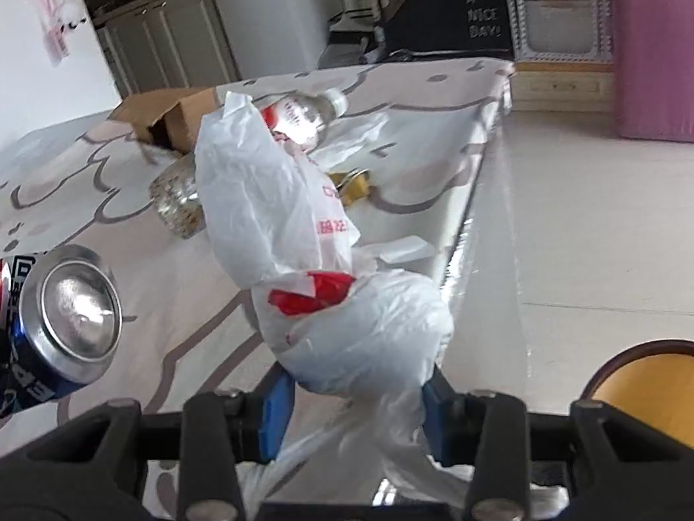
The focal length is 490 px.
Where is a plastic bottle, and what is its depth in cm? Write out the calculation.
Position in the image: (299, 117)
Endpoints: (296, 92), (322, 140)
Size in the image = √((322 − 296)² + (140 − 92)²) = 55 px
Physical size ≈ 5.3 cm
Distance = focal length × physical size ÷ size in the image = 490 × 5.3 ÷ 55 = 47.2 cm
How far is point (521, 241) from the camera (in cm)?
144.3
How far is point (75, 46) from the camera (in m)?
1.21
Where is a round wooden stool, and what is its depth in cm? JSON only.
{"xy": [689, 390], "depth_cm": 49.4}
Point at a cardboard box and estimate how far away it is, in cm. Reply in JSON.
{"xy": [164, 117], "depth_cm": 52.2}
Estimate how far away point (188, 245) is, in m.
0.41
